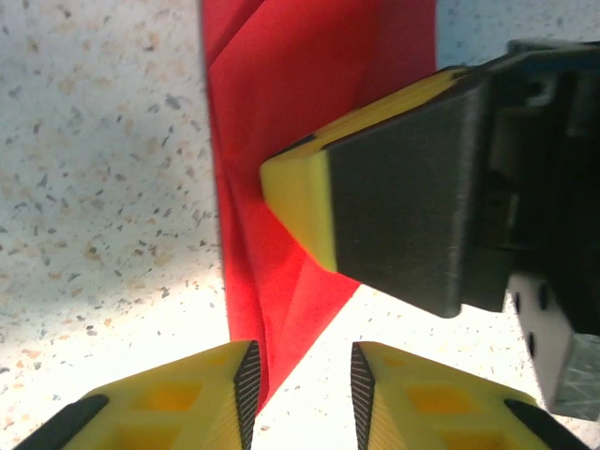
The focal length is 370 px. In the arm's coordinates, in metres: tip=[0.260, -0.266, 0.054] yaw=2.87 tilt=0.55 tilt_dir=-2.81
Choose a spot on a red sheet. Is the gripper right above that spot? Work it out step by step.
Red sheet: at (292, 65)
Spot straight below the gripper: (250, 299)
Gap right in the image ≈ 0.016 m
Gap up in the image ≈ 0.081 m
Image right, in the arm's axes = (cos(yaw), sin(yaw)) = (cos(2.87), sin(2.87)) = (-0.963, 0.268)
Image up, in the arm's axes = (-sin(yaw), cos(yaw)) = (-0.268, -0.963)
Move = gap right × image right + gap up × image up = 0.016 × (-0.963, 0.268) + 0.081 × (-0.268, -0.963) = (-0.037, -0.074) m
Target = tip + move = (0.260, -0.266) + (-0.037, -0.074) = (0.223, -0.340) m
Distance to move = √((-0.037)² + (-0.074)²) = 0.083 m
Lined up (within 0.02 m)? 0.083 ≥ 0.02, so no
